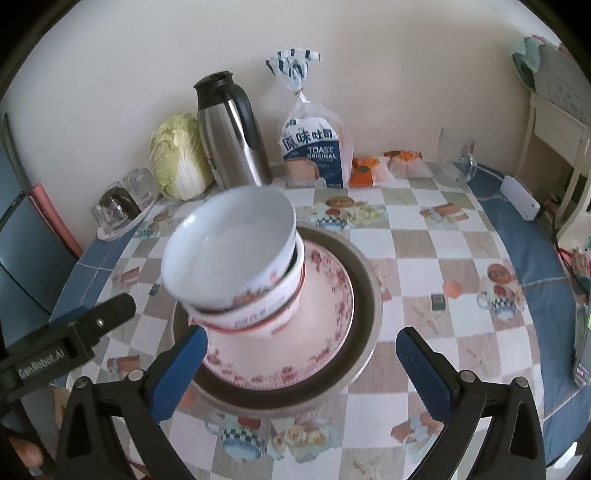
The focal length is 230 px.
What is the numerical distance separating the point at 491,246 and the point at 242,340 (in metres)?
0.407

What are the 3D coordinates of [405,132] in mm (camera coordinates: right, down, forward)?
(255, -309, 440)

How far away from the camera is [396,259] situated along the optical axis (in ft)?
1.001

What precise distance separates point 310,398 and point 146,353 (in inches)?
10.23

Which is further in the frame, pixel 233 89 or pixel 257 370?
pixel 233 89

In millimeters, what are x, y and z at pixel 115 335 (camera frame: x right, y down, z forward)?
(-326, 133, 287)

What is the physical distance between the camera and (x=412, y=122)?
41.7 centimetres

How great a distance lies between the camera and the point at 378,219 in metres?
0.362

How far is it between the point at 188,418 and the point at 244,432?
75 millimetres

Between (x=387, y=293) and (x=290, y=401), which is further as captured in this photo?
(x=387, y=293)

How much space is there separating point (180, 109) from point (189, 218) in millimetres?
497

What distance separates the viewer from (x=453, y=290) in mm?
255

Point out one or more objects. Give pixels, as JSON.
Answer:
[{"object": "white box", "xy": [517, 195]}, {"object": "glass", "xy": [454, 151]}]

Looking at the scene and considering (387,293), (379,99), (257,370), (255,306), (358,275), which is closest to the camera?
(255,306)

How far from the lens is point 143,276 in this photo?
366 mm

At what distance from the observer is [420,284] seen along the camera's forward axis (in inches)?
10.74

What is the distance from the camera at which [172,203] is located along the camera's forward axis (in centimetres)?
51.9

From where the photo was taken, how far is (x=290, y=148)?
15.09 inches
